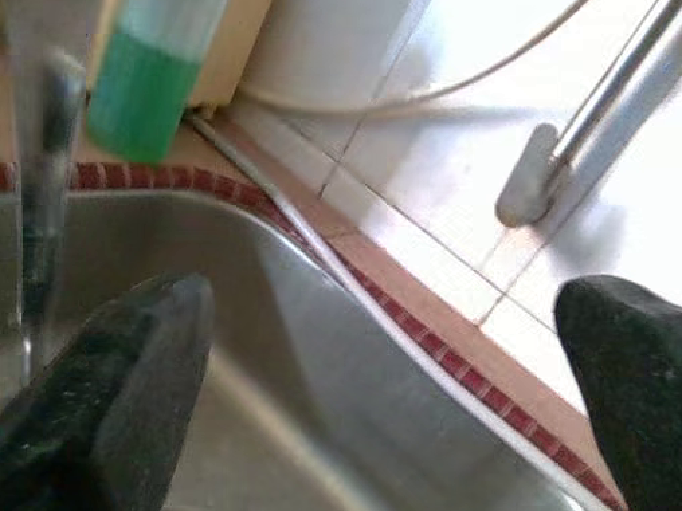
- pixel <620, 323> camera distance: 8.0 centimetres
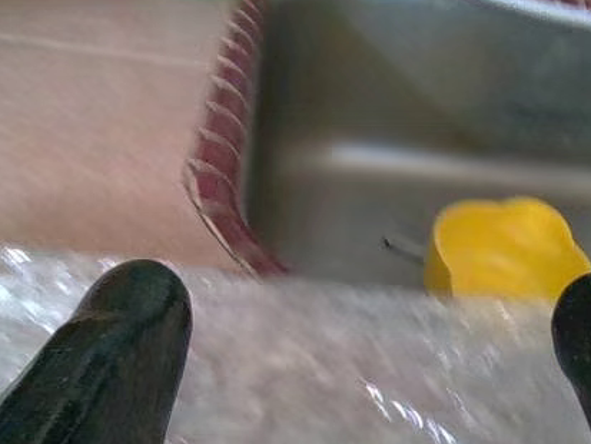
- pixel <585, 383> camera distance: 8.7 centimetres
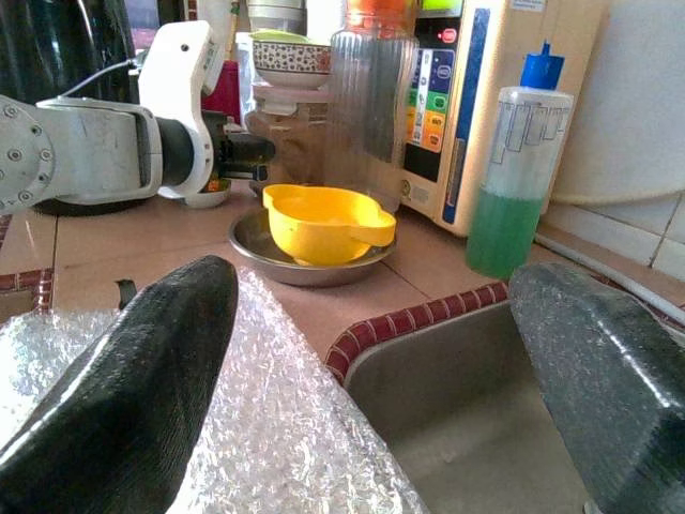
- pixel <282, 482> camera distance: 19.1 centimetres
